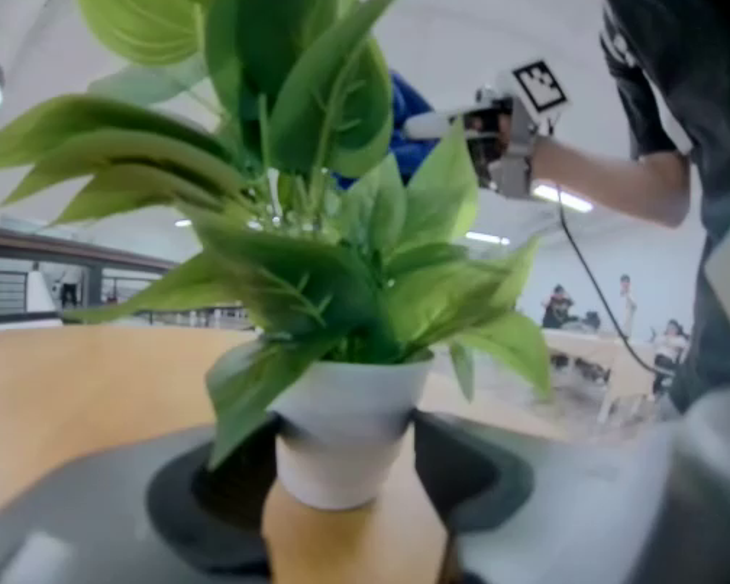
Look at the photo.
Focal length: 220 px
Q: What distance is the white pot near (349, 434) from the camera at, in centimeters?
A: Approximately 8.5 centimeters.
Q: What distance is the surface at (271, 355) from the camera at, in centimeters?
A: Approximately 6.6 centimeters.
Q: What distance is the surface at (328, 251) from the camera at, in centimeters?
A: Approximately 6.6 centimeters.
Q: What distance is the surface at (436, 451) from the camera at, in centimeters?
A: Approximately 6.8 centimeters.
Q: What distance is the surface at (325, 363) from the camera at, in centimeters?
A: Approximately 8.0 centimeters.
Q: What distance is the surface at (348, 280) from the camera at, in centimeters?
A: Approximately 8.2 centimeters.
